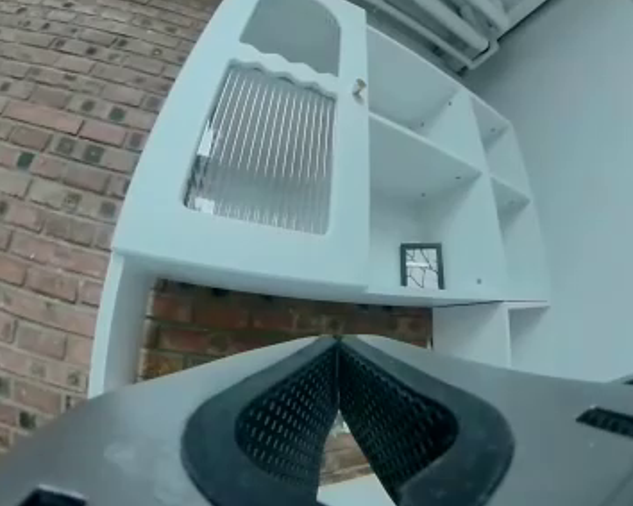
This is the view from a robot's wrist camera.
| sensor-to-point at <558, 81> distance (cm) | 82.9 |
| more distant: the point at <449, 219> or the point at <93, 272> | point at <449, 219> |
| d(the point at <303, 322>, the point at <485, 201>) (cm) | 53.7 |
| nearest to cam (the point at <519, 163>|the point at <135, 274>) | point at <135, 274> |
